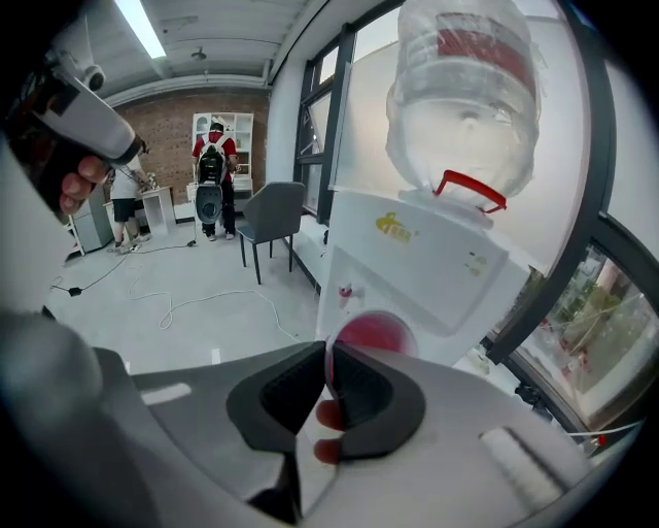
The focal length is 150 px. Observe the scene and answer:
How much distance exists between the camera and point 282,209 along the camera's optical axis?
3.149 feet

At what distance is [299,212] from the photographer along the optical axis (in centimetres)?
107.5

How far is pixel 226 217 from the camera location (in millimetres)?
1700

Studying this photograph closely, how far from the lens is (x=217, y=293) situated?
1064 mm

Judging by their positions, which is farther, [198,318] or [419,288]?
[198,318]

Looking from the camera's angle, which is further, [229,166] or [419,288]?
[229,166]

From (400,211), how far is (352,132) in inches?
52.92

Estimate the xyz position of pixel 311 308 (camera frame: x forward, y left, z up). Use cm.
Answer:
(109.4, 13.4, -32.7)

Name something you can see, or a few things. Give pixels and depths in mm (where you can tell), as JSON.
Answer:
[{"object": "cup", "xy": [372, 335]}, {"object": "large clear bottle", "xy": [469, 93]}, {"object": "grey chair", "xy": [271, 223], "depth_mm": 971}, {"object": "small taps", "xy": [348, 291], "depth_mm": 276}]

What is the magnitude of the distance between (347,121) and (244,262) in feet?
5.210

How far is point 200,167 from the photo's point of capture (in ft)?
3.895

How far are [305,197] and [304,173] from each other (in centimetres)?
34.1

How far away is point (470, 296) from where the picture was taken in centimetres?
11.5

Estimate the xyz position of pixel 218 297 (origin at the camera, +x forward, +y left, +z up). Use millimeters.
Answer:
(1028, 849, -259)

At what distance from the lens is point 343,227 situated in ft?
0.842

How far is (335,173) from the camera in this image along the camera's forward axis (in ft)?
4.418

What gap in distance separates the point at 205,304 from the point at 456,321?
1.345 metres

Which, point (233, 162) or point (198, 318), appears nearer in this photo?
point (198, 318)
